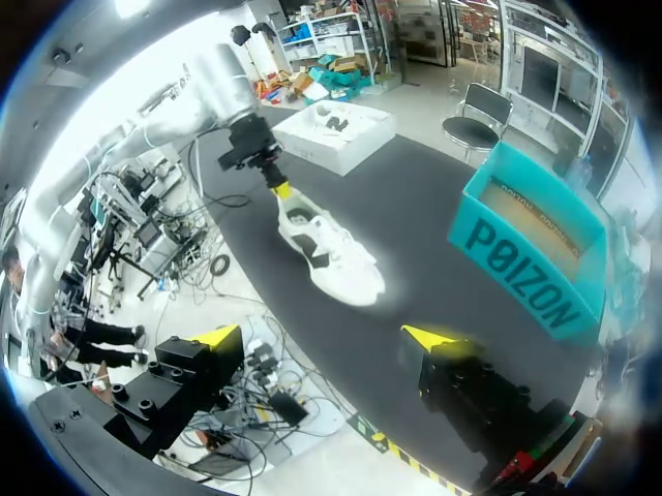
(1) Please determine how far apart the shoe at (341, 266) and the white shoebox at (306, 129) are. (in cm)
Solution: Approx. 72.2 cm
(2) How far into the scene is the white shoebox at (306, 129), counting from the camera, in cm?
Solution: Approx. 84.5 cm
(3) Give the depth of the shoe at (341, 266) relative to the camera. (in cm)
Solution: Approx. 39.3 cm
